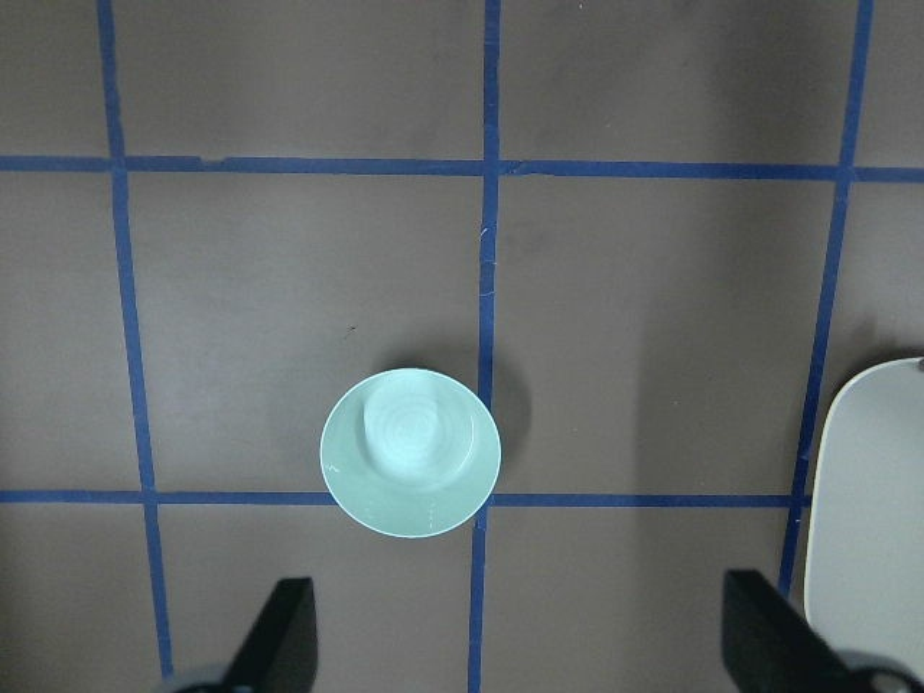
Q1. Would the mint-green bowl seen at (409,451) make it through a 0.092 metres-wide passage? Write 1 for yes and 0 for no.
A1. 0

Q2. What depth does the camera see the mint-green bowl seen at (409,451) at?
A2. ~0.484 metres

